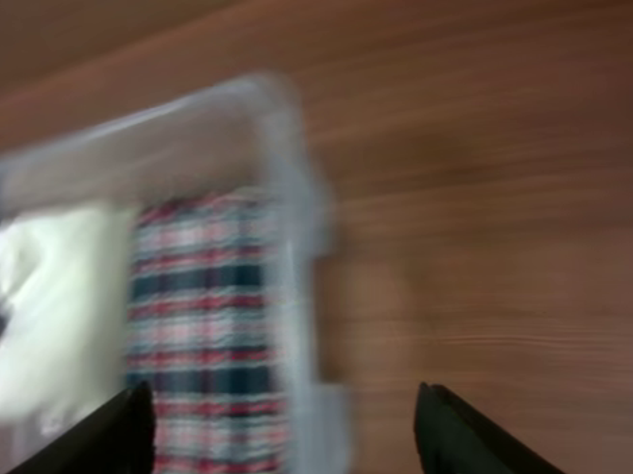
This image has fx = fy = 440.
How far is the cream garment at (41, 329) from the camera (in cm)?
35.7
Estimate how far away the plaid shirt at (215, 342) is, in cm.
37.4
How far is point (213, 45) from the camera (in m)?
0.449
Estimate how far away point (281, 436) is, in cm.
34.6
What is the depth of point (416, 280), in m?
0.331
